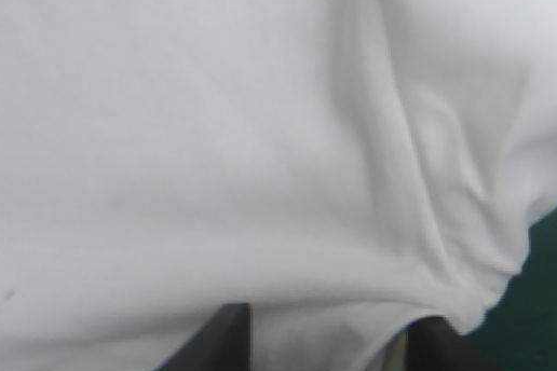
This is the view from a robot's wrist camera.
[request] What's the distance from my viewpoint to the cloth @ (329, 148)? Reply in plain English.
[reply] Depth: 0.135 m.
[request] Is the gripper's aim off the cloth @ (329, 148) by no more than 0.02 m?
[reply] nope
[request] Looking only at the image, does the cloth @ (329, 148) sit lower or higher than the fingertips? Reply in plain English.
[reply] In the image, the cloth @ (329, 148) appears higher than the fingertips.
